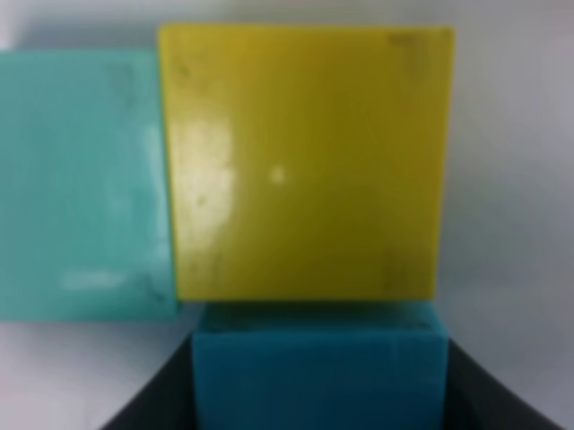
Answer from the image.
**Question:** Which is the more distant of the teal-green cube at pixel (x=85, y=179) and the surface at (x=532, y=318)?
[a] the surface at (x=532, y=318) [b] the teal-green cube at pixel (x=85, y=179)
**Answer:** a

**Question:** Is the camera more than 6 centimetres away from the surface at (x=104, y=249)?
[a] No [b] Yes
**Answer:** b

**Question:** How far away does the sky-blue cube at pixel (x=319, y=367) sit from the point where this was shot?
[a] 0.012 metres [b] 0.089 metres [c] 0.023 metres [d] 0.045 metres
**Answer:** b

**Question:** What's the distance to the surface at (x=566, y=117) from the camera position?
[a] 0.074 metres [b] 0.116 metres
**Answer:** b

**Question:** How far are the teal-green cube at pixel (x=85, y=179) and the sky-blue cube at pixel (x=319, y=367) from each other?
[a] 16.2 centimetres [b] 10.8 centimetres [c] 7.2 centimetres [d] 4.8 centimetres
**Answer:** d

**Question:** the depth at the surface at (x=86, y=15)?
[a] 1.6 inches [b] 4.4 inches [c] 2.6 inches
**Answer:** b

